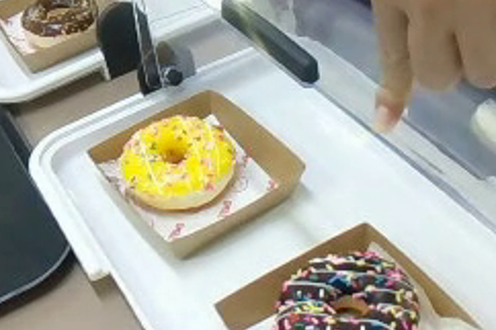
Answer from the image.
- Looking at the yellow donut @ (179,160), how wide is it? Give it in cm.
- I'd say 9.2 centimetres.
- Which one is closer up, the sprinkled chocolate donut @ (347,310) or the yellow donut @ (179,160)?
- The sprinkled chocolate donut is nearer the lens.
